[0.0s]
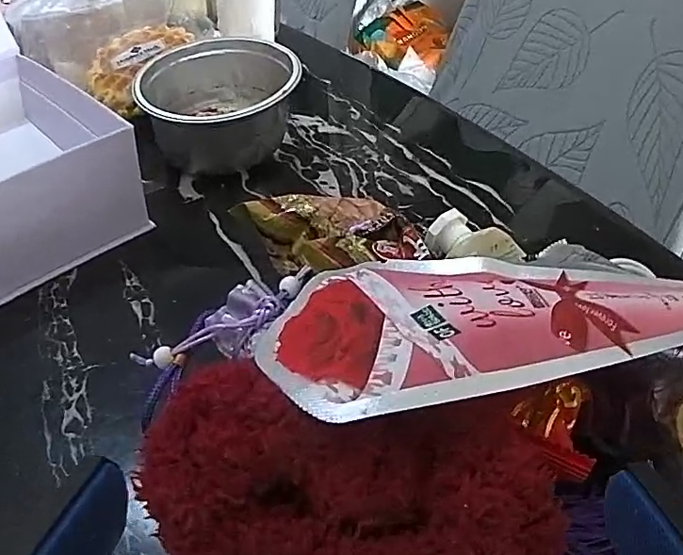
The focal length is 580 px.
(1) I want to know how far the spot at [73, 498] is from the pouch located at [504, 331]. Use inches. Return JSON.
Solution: {"answer_in": 4.1}
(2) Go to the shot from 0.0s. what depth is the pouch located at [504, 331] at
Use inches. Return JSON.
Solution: {"answer_in": 5.5}
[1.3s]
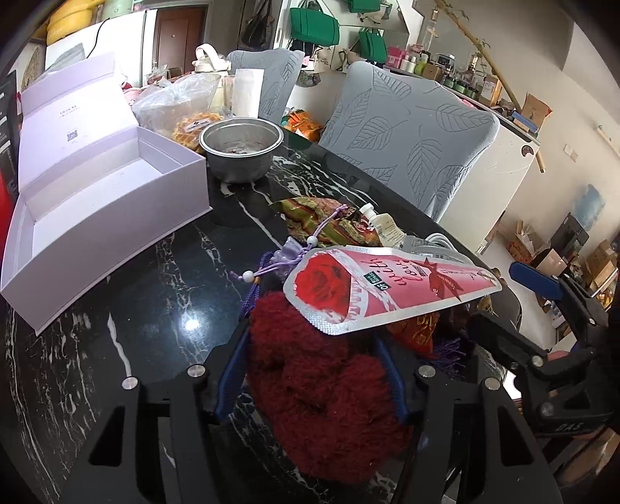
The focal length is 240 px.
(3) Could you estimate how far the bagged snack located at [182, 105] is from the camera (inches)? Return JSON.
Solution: {"answer_in": 10.3}
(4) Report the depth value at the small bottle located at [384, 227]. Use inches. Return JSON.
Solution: {"answer_in": 8.5}
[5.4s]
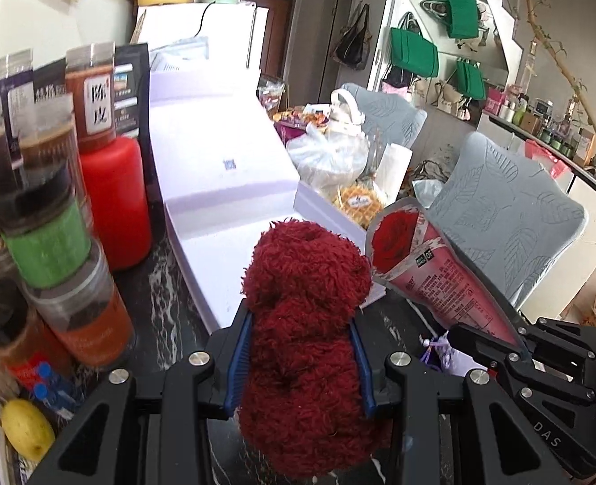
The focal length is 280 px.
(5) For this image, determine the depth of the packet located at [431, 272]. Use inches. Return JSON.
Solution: {"answer_in": 6.3}
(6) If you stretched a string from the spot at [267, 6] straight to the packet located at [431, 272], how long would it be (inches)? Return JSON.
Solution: {"answer_in": 163.4}
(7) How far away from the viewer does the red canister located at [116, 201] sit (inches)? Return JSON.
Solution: {"answer_in": 9.8}
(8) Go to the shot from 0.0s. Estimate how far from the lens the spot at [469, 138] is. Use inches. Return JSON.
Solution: {"answer_in": 15.1}
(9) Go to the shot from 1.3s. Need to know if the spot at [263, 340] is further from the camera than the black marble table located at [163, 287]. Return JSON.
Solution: {"answer": false}
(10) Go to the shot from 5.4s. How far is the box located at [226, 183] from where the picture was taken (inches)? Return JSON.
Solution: {"answer_in": 15.0}
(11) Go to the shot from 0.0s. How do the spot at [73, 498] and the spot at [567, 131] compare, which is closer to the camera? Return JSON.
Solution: {"answer": "spot at [73, 498]"}
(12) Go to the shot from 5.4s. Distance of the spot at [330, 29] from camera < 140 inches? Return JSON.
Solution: {"answer": true}
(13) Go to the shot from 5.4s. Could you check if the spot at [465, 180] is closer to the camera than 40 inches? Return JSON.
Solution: {"answer": true}
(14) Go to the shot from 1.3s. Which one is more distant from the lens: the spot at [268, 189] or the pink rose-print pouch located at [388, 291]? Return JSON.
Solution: {"answer": "spot at [268, 189]"}
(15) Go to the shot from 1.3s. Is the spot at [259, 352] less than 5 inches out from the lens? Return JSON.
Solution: {"answer": true}
